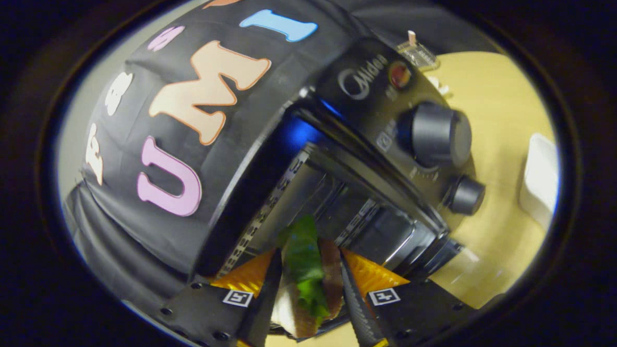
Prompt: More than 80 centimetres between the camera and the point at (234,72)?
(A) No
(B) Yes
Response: (A) No

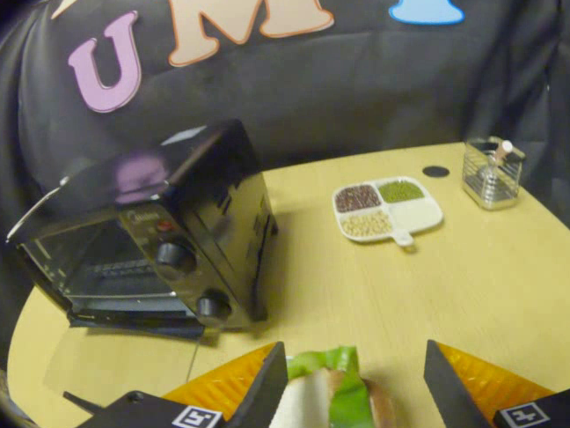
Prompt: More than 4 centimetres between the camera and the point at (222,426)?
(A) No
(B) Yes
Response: (B) Yes

